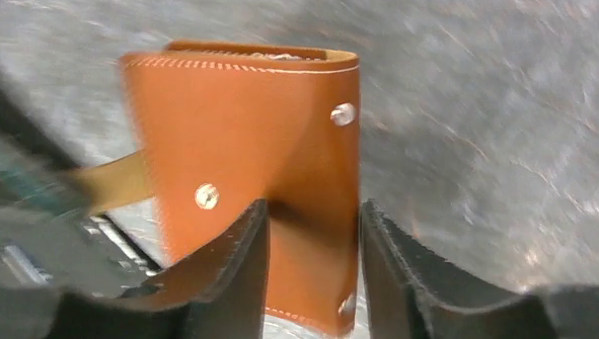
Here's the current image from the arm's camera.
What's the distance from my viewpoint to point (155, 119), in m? It's roughly 0.150 meters from the lens.
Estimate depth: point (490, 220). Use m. It's about 0.198 meters away.
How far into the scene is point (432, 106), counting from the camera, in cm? Looks like 21.0 centimeters.
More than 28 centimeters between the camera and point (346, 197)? nope
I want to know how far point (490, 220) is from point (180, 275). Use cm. The distance is about 15.8 centimeters.
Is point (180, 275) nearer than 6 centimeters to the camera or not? nope
